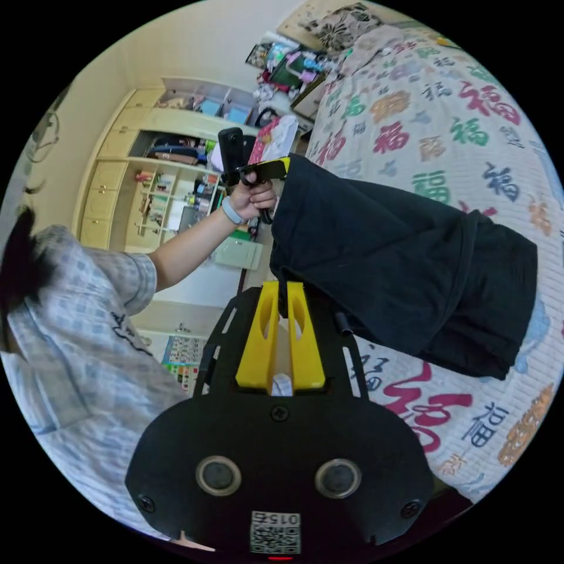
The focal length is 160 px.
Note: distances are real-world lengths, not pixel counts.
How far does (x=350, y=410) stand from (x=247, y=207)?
0.342 meters

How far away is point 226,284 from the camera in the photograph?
8.088ft

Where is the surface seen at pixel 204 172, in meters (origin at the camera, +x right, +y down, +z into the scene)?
(-0.931, -1.329, 1.533)

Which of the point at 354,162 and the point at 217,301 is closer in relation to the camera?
the point at 354,162

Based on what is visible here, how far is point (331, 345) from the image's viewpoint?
0.238 ft

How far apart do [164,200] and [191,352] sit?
193.7 cm

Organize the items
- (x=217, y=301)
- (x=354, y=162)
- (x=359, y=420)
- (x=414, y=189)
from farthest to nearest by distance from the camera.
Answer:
(x=217, y=301) > (x=354, y=162) > (x=414, y=189) > (x=359, y=420)

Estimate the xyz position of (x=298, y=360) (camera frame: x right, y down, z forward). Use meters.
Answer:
(0.007, 0.032, 0.067)

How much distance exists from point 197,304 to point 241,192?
249.3cm

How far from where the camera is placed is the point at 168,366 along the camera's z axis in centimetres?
114.4

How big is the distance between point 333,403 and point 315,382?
0.013 metres

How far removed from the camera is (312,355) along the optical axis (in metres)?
0.069

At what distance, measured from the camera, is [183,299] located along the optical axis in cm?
224.5

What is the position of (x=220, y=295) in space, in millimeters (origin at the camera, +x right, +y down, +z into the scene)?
(-996, 143, 2494)

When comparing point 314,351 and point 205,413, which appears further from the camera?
point 314,351

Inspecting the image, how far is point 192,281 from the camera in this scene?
2210mm

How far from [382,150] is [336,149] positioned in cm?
22.0

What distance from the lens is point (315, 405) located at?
0.152 feet

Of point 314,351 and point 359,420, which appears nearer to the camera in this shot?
point 359,420

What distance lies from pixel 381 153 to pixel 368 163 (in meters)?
0.046

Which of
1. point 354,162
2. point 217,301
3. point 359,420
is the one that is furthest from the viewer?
point 217,301

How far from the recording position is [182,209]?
6.072ft

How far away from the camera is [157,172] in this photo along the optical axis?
58.02 inches
